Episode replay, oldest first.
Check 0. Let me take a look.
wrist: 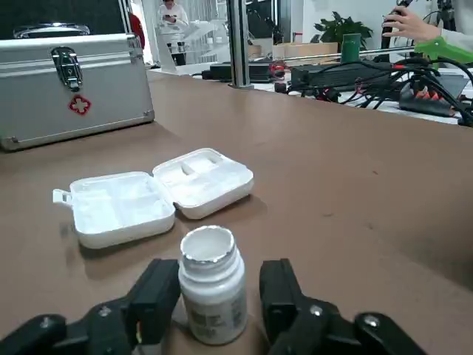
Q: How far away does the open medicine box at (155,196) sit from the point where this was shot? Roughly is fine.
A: 26 cm
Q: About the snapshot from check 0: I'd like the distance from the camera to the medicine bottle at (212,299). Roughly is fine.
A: 13 cm
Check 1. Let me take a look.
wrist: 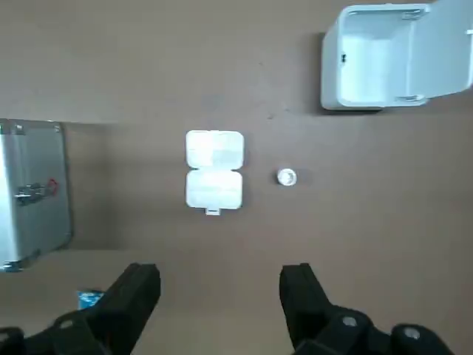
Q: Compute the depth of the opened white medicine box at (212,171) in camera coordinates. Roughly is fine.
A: 57 cm
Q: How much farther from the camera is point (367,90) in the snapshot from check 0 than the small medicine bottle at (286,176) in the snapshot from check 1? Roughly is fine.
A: 10 cm
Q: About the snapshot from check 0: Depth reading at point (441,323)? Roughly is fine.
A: 15 cm
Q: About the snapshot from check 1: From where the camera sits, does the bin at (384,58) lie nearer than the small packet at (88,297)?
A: yes
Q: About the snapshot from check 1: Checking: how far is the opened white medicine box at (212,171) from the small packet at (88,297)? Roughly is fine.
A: 41 cm
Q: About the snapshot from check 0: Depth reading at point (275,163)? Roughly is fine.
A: 35 cm
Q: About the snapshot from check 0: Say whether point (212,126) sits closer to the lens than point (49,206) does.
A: no
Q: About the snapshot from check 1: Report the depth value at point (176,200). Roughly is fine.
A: 60 cm
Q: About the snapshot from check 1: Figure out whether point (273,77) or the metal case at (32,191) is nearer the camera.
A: the metal case at (32,191)
